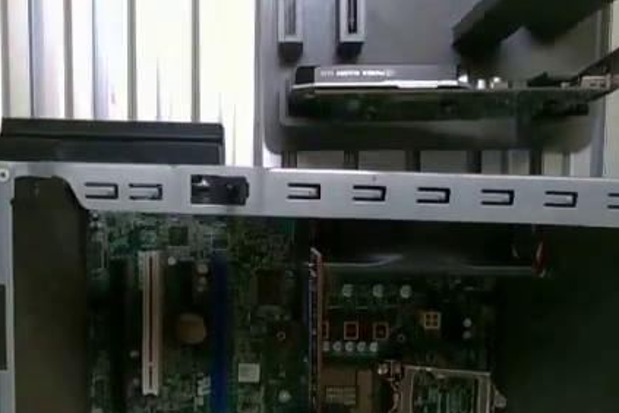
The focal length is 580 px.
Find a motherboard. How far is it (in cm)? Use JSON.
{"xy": [226, 328], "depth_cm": 36.0}
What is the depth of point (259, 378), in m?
0.36
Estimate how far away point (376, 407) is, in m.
0.36
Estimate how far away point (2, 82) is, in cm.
35.7
